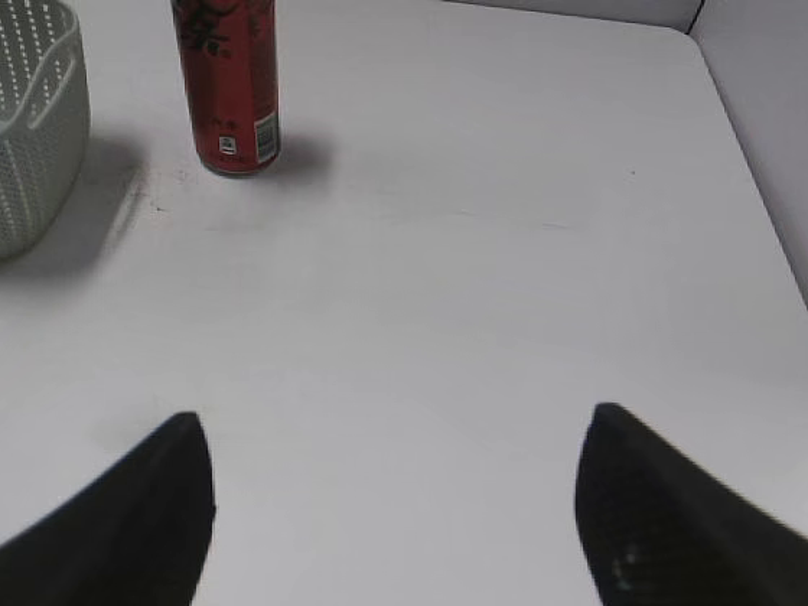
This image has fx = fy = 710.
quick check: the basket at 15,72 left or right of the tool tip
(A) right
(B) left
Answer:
(B)
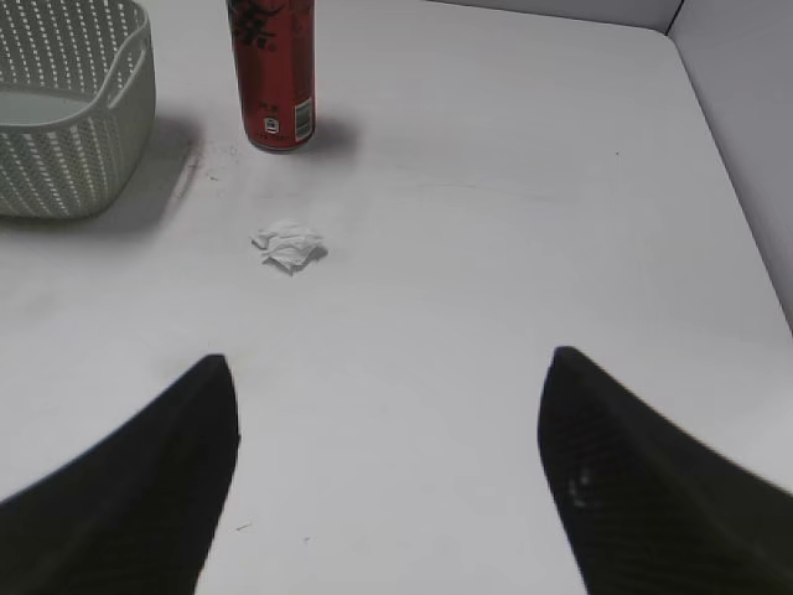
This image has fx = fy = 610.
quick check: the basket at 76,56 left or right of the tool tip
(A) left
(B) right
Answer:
(A)
